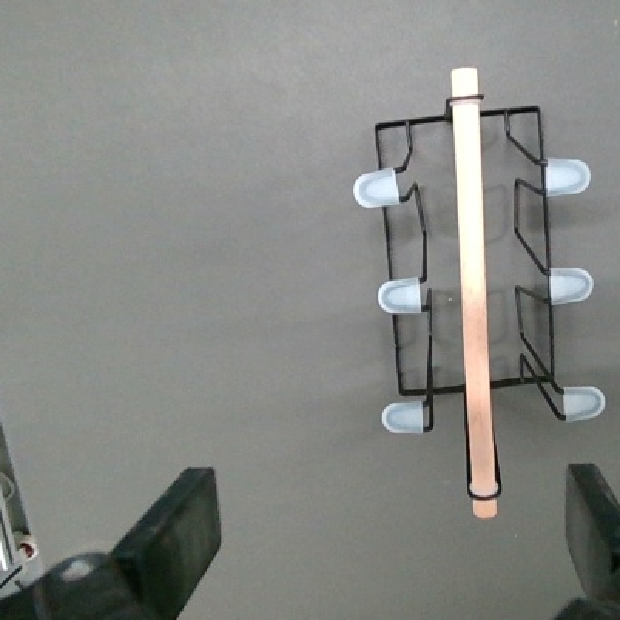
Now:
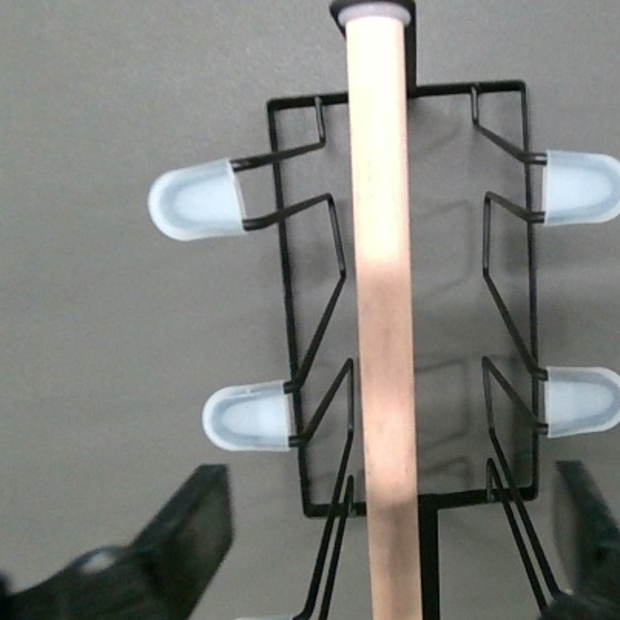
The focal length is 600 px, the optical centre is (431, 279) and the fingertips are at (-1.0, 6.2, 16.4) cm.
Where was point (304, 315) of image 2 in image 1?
[399, 260]
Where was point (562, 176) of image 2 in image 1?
[554, 171]
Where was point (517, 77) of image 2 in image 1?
[534, 104]
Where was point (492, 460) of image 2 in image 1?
[524, 355]
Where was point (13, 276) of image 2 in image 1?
[211, 242]
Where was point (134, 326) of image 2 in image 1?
[287, 271]
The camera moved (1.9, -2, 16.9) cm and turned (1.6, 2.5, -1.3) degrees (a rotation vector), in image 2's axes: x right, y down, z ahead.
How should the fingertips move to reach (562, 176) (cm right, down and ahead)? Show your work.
In image 1: (554, 171)
Lens distortion: small
Corrected for the turn = (554, 171) rotated by (-1.6, -2.5, 1.3) degrees = (529, 191)
Disparity in x = 529 − 562 = -33 px
Pixels from centre = 529 − 431 = 98 px
Depth = (focal length × move right − pixels from centre × move ahead) / disparity = (600 × 1.9 − 98 × 16.9) / (-33) = (1140 − 1656.2) / (-33) = -516.2 / (-33) = 15.6 cm
Right of the camera = (x − centre x) × depth / focal length = (562 − 431) × 15.6 / 600 = 3.4 cm
Down from the camera = (y − centre y) × depth / focal length = (176 − 279) × 15.6 / 600 = -2.7 cm
From the fingertips = (right, down, depth) − fingertips = (3.4, -2.7, 15.6) − (-1.0, 6.2, 16.4) = (4.4, -8.9, -0.8) cm
Would the fingertips close on that exact spot? no
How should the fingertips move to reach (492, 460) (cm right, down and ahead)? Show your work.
In image 1: (524, 355)
Lens distortion: small
Corrected for the turn = (524, 355) rotated by (-1.6, -2.5, 1.3) degrees = (496, 373)
Disparity in y = 373 − 460 = -87 px
Pixels from centre = 373 − 279 = 94 px
Depth = (focal length × move down − pixels from centre × move ahead) / disparity = (600 × (-2) − 94 × 16.9) / (-87) = (-1200 − 1588.6) / (-87) = -2788.6 / (-87) = 32.1 cm
Right of the camera = (x − centre x) × depth / focal length = (492 − 431) × 32.1 / 600 = 3.3 cm
Down from the camera = (y − centre y) × depth / focal length = (460 − 279) × 32.1 / 600 = 9.7 cm
From the fingertips = (right, down, depth) − fingertips = (3.3, 9.7, 32.1) − (-1.0, 6.2, 16.4) = (4.3, 3.5, 15.7) cm
Would the fingertips close on that exact spot? no
